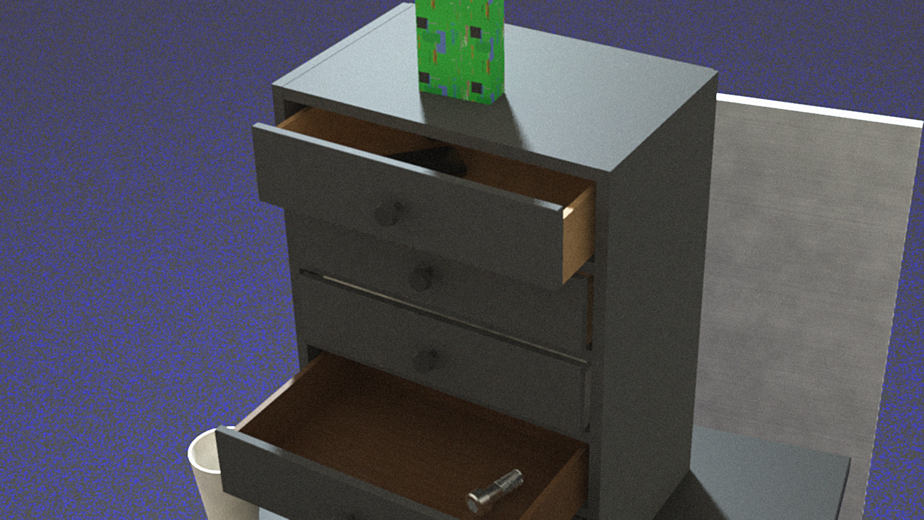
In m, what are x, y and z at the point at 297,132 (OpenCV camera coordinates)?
(-0.188, -0.145, 1.720)

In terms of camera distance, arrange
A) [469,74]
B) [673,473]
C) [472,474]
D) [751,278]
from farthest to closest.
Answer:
[751,278]
[673,473]
[472,474]
[469,74]

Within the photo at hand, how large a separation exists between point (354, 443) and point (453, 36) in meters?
0.542

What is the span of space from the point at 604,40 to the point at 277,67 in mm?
1186

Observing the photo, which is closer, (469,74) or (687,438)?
(469,74)

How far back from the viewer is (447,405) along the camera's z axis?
1.931 m

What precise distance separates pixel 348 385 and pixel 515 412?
0.318 m

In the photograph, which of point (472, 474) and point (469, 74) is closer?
point (469, 74)

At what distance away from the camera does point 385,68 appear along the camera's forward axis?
173.8 centimetres

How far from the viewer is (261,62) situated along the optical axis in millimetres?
5390

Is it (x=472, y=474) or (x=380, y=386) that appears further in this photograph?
(x=380, y=386)

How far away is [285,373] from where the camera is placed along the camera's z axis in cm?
378.9

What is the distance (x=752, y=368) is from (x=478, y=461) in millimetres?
754

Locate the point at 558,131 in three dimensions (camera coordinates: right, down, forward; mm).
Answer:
(102, -136, 1594)

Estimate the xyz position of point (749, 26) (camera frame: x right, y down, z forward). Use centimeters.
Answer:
(106.0, -86.1, 556.0)

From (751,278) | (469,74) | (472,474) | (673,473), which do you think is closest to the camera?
(469,74)

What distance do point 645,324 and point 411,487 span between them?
1.126 ft

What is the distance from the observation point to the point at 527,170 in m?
1.752

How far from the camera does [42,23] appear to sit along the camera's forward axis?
5.741 metres

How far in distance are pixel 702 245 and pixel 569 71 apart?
278 mm

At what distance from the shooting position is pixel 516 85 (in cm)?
169.1

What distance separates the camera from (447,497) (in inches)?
70.06

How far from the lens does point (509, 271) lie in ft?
5.106
